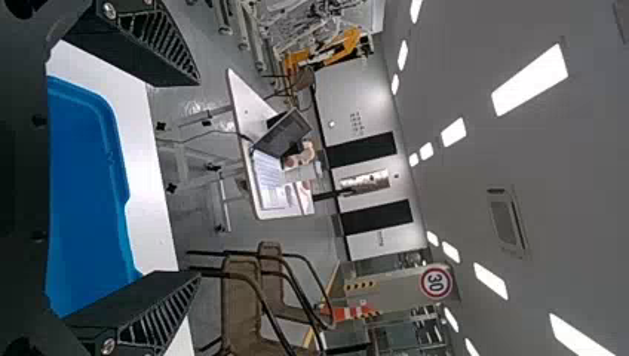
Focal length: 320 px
From the lens, pixel x=211, y=180 is about 1.29 m away.
A straight line from pixel x=592, y=214 to pixel x=270, y=266 would be 2.47 m long.
A straight line from pixel x=472, y=67 to pixel x=580, y=171 would be 2.01 m long.
The estimated distance from pixel x=471, y=230 to pixel x=371, y=238 is 4.33 m.
The distance from the camera to pixel x=472, y=67 is 3.99 m.
From where the picture was taken, pixel x=270, y=266 is about 1.81 m away.
From the look of it, pixel x=592, y=214 is 2.46 m from the camera.
